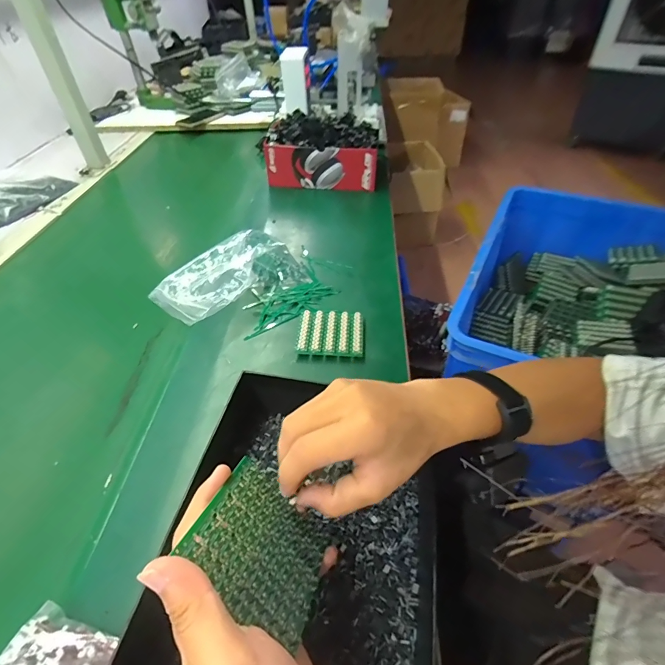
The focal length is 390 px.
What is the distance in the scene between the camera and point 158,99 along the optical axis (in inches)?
51.91

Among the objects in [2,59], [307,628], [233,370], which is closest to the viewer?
[307,628]

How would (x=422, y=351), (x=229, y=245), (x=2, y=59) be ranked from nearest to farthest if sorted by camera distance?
(x=229, y=245), (x=422, y=351), (x=2, y=59)

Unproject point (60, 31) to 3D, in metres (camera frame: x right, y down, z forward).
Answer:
(-0.940, -1.041, 1.332)

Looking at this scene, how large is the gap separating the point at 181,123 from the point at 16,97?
1.438ft

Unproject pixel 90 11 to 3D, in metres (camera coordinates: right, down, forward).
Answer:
(-0.757, -1.003, 1.205)

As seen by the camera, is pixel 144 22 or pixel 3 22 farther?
pixel 144 22

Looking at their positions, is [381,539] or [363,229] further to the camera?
[363,229]

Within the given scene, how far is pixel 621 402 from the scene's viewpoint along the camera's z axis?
326mm

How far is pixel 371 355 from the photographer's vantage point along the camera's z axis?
0.506m

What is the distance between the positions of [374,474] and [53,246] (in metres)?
0.884

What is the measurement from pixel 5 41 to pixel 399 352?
1342 mm

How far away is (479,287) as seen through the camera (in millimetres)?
922

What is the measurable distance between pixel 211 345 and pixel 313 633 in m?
0.357

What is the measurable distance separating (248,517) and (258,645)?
0.070m

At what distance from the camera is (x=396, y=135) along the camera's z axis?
236.7cm

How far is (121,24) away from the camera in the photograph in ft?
3.992

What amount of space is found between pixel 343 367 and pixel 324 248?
0.283 m

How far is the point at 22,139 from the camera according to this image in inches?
42.35

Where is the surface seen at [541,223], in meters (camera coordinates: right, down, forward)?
(0.560, -0.291, 1.032)

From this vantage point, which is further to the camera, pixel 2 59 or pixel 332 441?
pixel 2 59

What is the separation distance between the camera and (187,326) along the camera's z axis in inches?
21.56

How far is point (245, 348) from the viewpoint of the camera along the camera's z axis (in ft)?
1.715
